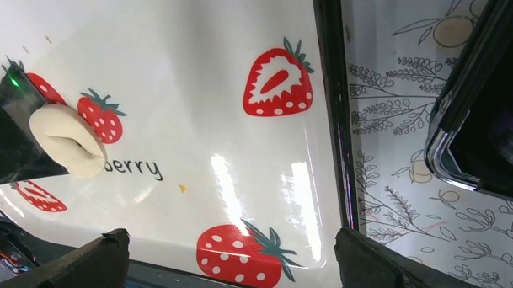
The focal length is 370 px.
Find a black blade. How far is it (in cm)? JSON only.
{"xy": [1, 157], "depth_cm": 28.0}
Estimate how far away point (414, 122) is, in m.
0.148
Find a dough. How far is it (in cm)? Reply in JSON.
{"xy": [63, 134], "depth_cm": 24.0}
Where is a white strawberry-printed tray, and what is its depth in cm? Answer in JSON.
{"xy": [179, 62], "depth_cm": 17.1}
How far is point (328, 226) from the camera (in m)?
0.209
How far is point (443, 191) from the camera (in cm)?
16.5
